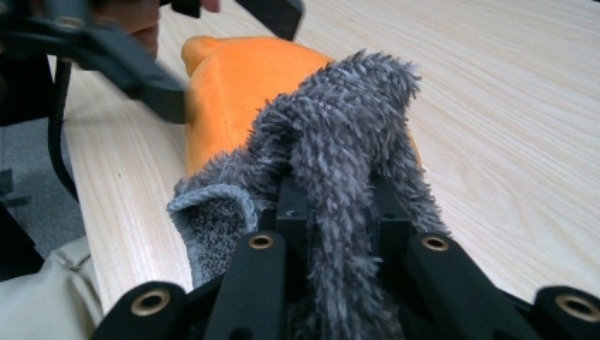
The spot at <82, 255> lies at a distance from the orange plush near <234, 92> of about 11 inches.
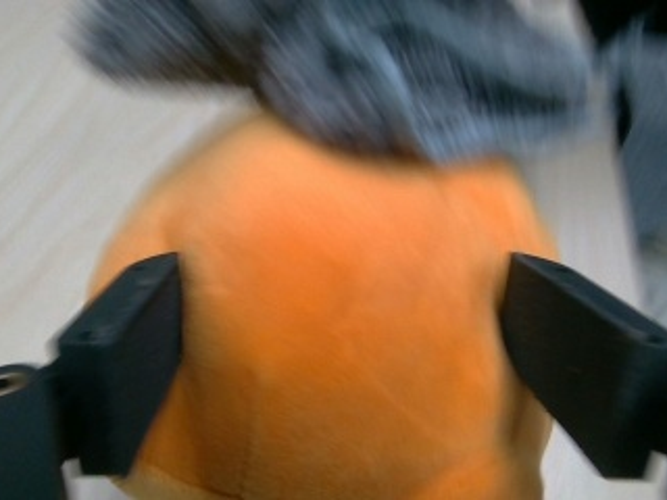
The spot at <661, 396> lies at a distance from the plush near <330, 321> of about 2 inches.
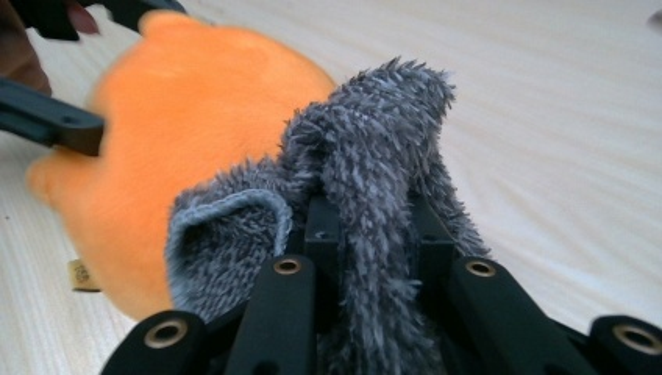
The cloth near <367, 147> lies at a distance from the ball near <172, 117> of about 3 inches.
